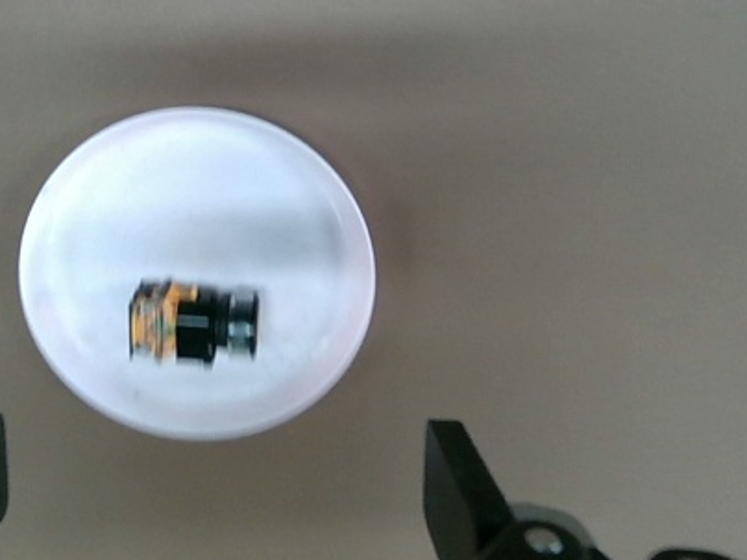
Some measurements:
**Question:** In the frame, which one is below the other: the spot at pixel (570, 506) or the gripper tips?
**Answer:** the spot at pixel (570, 506)

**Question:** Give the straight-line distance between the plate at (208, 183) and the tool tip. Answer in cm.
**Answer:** 21.9

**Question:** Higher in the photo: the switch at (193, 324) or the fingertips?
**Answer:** the switch at (193, 324)

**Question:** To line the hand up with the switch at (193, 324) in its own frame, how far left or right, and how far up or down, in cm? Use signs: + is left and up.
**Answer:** [2.6, -3.9]

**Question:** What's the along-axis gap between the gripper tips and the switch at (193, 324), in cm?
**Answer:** 19.8

